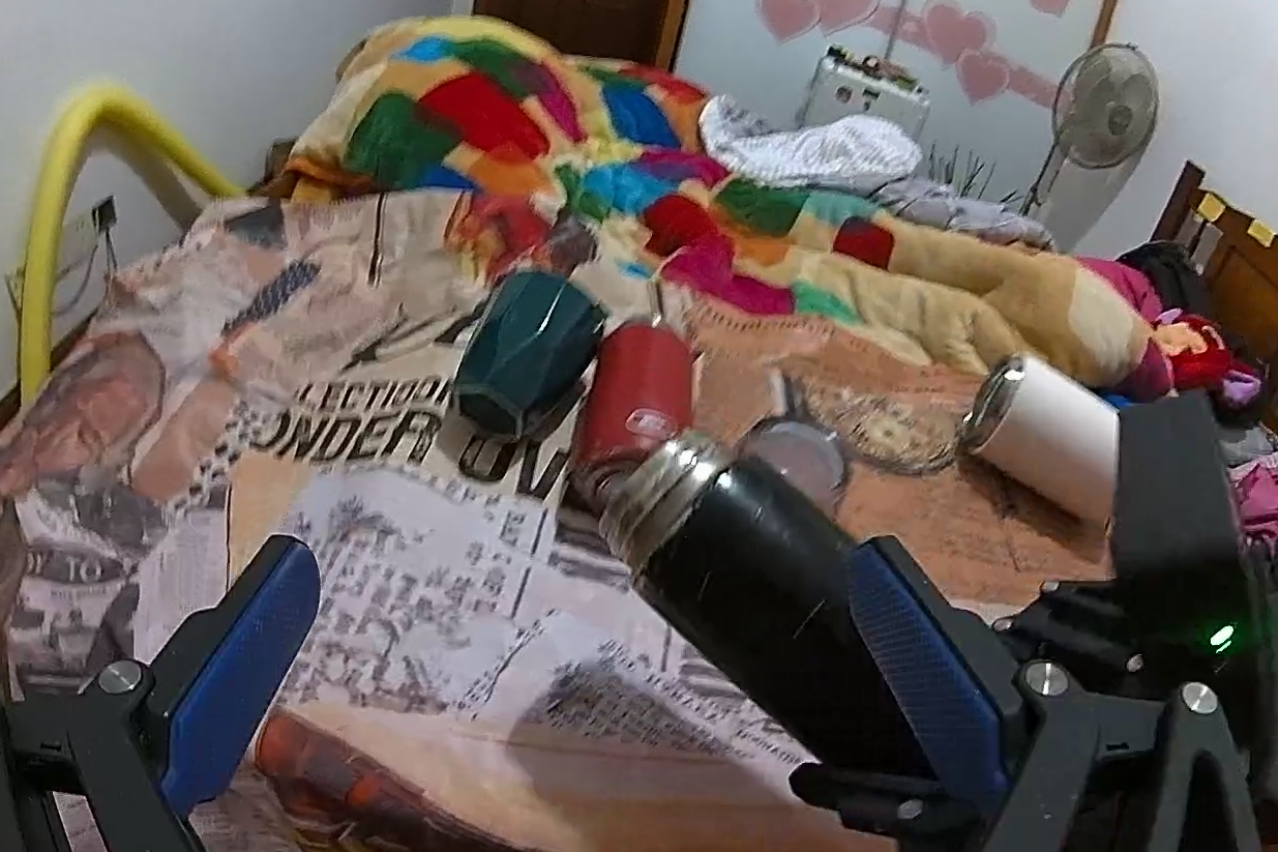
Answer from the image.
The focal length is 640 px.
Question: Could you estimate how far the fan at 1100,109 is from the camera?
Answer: 126.3 centimeters

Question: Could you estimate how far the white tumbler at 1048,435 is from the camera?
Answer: 34.7 centimeters

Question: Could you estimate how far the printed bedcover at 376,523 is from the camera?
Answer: 31.0 centimeters

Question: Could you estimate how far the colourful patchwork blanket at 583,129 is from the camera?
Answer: 94.0 centimeters

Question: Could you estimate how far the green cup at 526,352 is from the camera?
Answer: 34.5 centimeters

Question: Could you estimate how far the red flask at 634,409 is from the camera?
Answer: 32.0 centimeters

